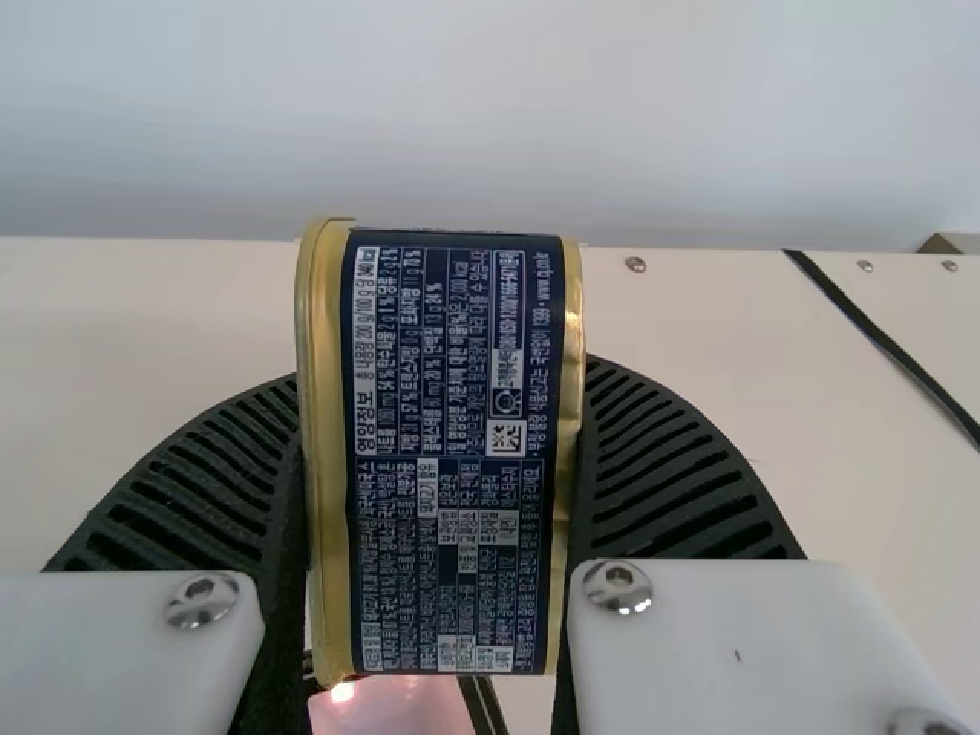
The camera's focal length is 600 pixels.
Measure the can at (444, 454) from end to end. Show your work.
Real size ≈ 8.1 cm
Edges: (436, 230), (453, 673)
Size in the image = √((453 - 436)² + (673 - 230)²) = 443 px
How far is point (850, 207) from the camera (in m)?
0.558
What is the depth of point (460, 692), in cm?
18.9
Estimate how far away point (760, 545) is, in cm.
7.9
